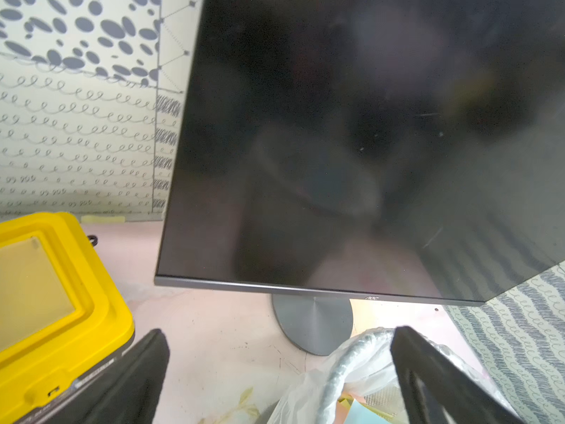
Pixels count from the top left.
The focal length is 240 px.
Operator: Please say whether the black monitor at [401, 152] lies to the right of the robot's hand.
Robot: yep
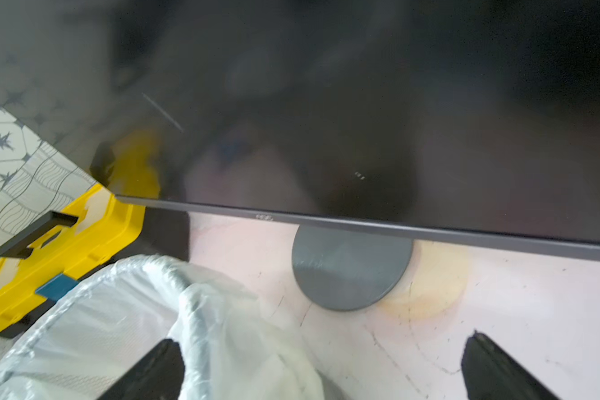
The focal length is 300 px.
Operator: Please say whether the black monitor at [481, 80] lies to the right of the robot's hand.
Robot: yep
